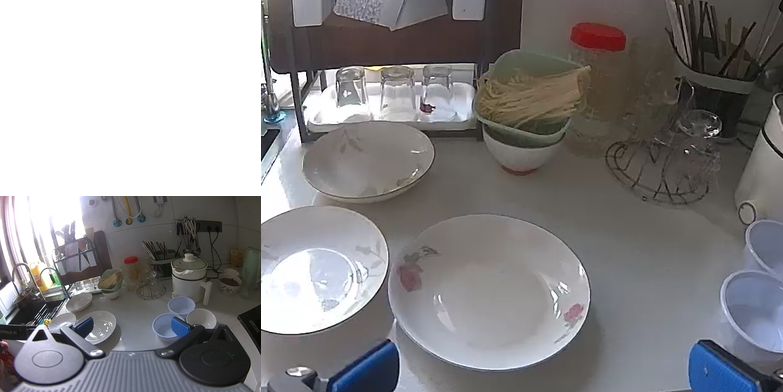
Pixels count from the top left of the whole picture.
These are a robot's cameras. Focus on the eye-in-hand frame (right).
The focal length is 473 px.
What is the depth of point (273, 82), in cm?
66.7
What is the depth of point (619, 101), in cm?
69.3
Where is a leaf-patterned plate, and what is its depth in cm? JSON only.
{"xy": [308, 269], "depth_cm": 48.0}
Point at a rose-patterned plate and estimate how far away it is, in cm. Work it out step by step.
Location: (490, 291)
Edges: (389, 293), (590, 293)
Span in pixels = 590 - 389 = 201 px
Actual span: about 20.3 cm
Depth = focal length * actual span / span in pixels = 473 * 20.3 / 201 = 47.8 cm
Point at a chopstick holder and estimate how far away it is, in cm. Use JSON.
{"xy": [716, 66], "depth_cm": 72.9}
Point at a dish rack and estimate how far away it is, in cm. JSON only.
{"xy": [398, 35], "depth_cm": 60.7}
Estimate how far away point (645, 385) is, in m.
0.444
